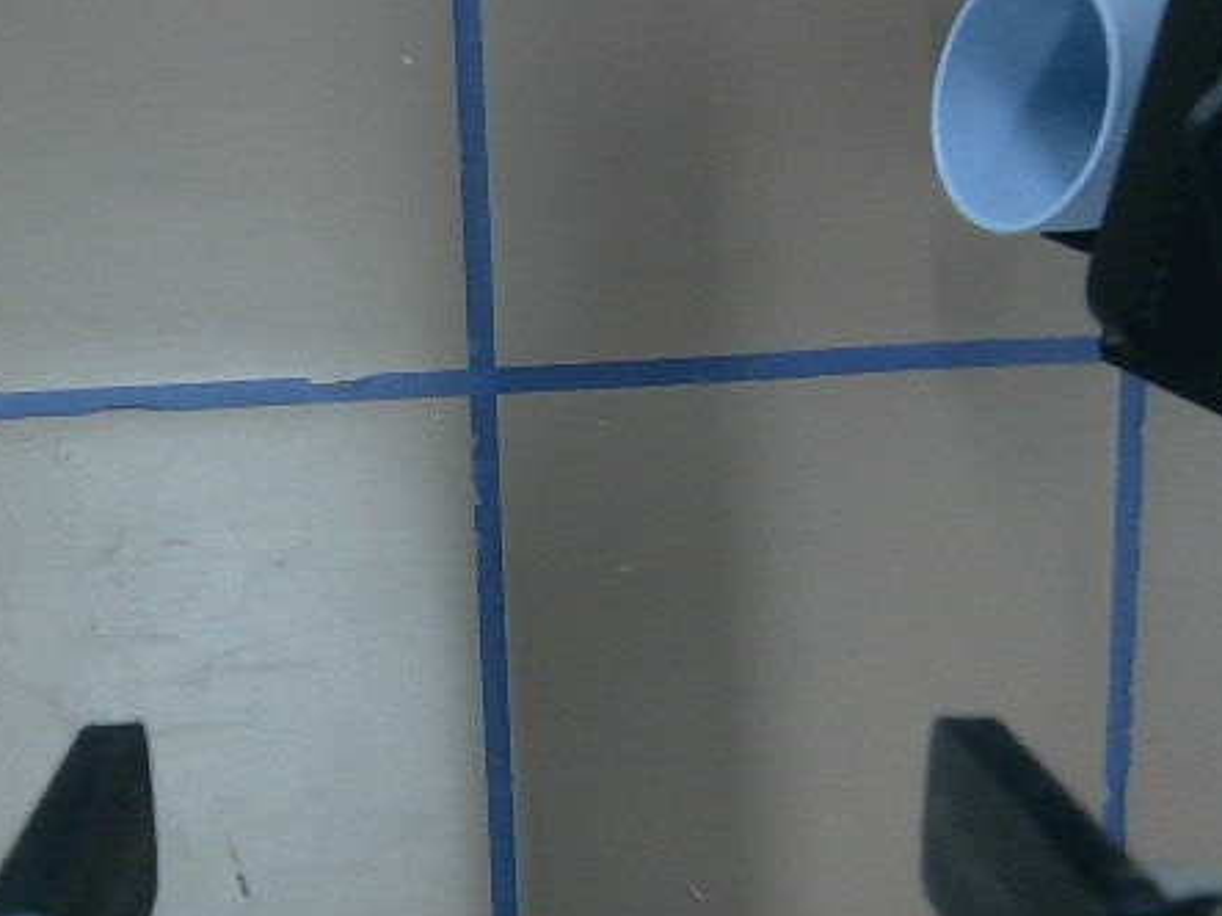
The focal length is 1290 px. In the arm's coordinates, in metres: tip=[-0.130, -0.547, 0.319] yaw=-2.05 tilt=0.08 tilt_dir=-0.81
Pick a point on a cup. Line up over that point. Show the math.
Cup: pixel (1049, 45)
Where the gripper would land: (474, 421)
Offset right in the image ≈ 0.162 m
Offset up in the image ≈ 0.117 m
Image right, in the arm's axes = (cos(yaw), sin(yaw)) = (cos(-2.05), sin(-2.05)) = (-0.461, -0.887)
Image up, in the arm's axes = (-sin(yaw), cos(yaw)) = (0.887, -0.461)
Move = offset right × image right + offset up × image up = 0.162 × (-0.461, -0.887) + 0.117 × (0.887, -0.461) = (0.029, -0.198) m
Goal = tip + move = (-0.130, -0.547) + (0.029, -0.198) = (-0.101, -0.745) m
Length of the move = √(0.029² + (-0.198)²) = 0.200 m
Already lined up (within 0.02 m)? 0.200 ≥ 0.02, so no
